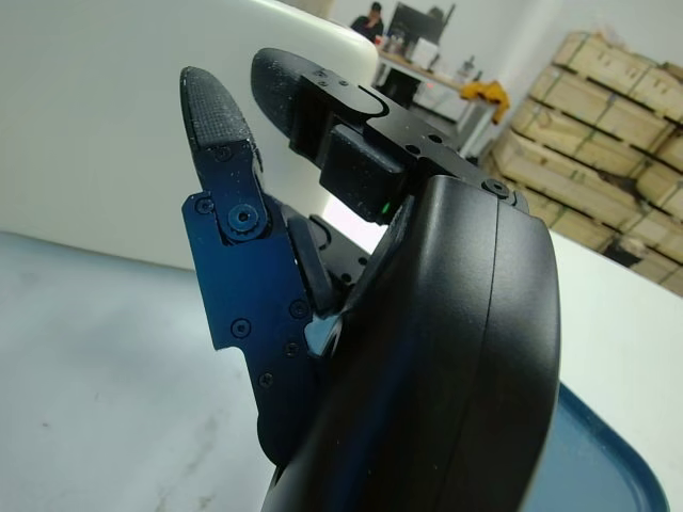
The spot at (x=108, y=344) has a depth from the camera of 18 cm.
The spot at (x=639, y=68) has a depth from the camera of 236 cm.
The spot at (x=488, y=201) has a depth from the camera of 7 cm.
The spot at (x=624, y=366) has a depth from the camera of 32 cm.
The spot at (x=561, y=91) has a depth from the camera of 253 cm.
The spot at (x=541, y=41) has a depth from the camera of 268 cm.
